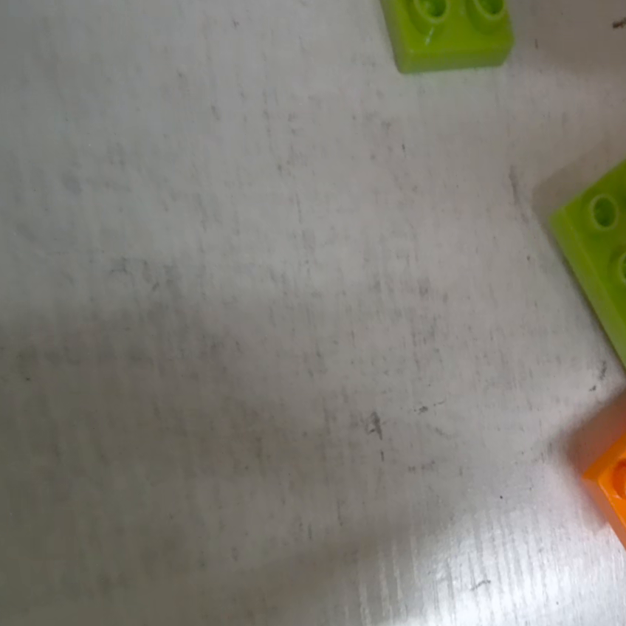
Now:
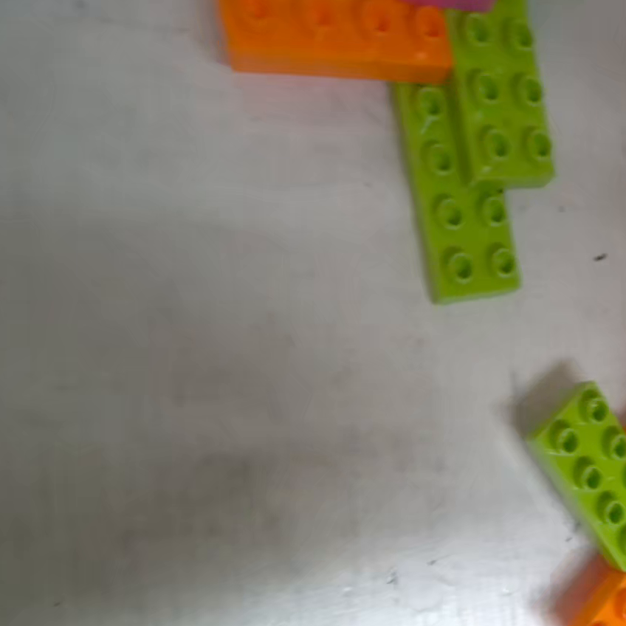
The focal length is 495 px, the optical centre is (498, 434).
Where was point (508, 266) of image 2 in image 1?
[494, 7]
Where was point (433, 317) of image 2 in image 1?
[402, 90]
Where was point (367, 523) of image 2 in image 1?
[337, 355]
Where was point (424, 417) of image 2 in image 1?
[401, 224]
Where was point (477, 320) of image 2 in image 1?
[462, 99]
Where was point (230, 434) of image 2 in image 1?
[146, 233]
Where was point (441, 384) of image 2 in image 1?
[419, 182]
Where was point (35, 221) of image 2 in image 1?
out of view
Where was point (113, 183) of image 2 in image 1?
out of view
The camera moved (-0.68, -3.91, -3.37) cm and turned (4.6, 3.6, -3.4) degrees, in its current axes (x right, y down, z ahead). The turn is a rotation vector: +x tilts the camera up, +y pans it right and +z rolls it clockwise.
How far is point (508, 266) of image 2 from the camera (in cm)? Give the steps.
In image 1: (494, 7)
Lens distortion: small, but non-square pixels can throw off triangulation
Estimated depth ≈ 17.1 cm
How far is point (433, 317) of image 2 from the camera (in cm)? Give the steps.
In image 1: (402, 90)
Lens distortion: small, but non-square pixels can throw off triangulation
Estimated depth ≈ 17.2 cm
